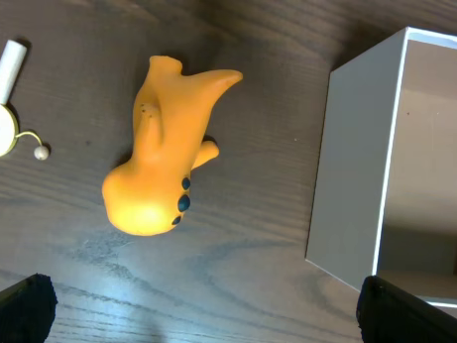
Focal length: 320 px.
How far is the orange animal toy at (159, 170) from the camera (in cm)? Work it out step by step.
True span ~ 13.0 cm
Edge pixels: (135, 234), (196, 74)
Apparent span = sqrt((196 - 135)**2 + (234 - 74)**2) = 171 px
Distance from the camera = focal length * true span / apparent span = 320 * 13.0 / 171 = 24.3 cm
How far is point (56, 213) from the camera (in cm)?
28.5
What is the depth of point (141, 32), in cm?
29.2
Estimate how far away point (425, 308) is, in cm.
7.1
